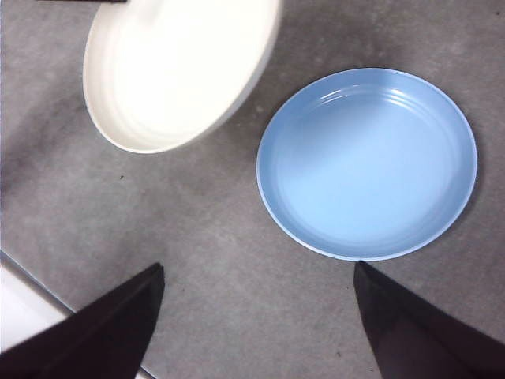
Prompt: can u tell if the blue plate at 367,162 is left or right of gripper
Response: Right.

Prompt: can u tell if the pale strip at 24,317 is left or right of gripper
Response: Left.

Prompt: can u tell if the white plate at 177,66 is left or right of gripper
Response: Left.

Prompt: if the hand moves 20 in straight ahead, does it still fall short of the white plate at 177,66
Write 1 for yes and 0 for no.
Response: 0

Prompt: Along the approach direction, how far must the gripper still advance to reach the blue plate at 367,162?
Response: 23.6 cm.

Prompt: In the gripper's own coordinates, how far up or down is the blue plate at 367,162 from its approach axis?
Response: 3.2 cm down.

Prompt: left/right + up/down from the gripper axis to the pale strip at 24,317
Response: 26.6 cm left and 21.0 cm down.

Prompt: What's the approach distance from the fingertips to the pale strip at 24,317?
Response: 22.0 cm.

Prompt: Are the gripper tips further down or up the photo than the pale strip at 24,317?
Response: Up.

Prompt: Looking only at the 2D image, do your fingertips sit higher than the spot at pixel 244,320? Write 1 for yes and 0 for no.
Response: 1.

